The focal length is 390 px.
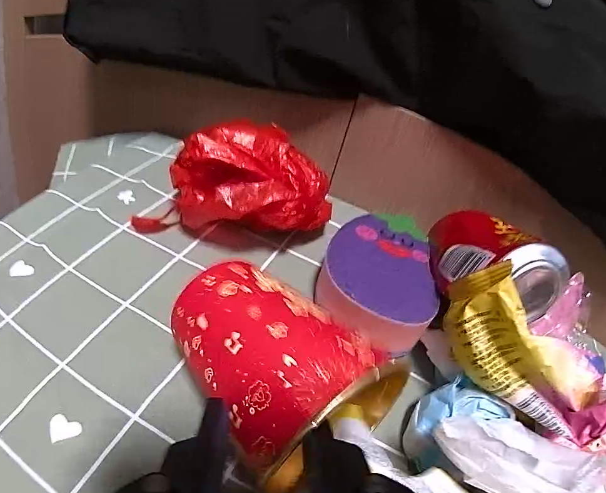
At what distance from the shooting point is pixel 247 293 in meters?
0.148

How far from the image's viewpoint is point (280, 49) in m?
0.261

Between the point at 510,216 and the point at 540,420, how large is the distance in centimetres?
18.9

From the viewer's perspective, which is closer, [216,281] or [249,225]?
[216,281]

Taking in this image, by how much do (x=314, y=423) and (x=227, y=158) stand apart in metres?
0.158

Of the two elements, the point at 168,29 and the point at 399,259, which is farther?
the point at 168,29

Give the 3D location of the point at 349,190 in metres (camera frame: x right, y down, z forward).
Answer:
(0.040, -0.048, 0.327)

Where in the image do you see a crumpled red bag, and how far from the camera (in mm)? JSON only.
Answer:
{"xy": [249, 187], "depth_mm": 214}

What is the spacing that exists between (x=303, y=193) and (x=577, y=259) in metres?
0.240

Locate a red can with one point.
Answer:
[493, 256]

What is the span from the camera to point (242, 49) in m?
0.265

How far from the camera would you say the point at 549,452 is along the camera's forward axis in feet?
0.381

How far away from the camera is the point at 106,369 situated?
0.506 feet

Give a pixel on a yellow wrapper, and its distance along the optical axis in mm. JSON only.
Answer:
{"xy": [499, 350], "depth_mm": 153}

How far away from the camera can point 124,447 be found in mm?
129

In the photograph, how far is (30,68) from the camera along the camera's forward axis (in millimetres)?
384

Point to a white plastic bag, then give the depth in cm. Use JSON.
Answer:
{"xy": [511, 462], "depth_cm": 10.0}

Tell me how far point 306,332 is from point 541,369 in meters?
0.108

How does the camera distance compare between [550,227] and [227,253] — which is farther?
[550,227]

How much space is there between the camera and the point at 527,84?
202 millimetres

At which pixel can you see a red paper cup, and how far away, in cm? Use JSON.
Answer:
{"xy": [267, 361], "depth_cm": 11.9}

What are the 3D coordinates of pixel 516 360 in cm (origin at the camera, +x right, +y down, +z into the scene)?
(9.6, 4.6, 14.7)
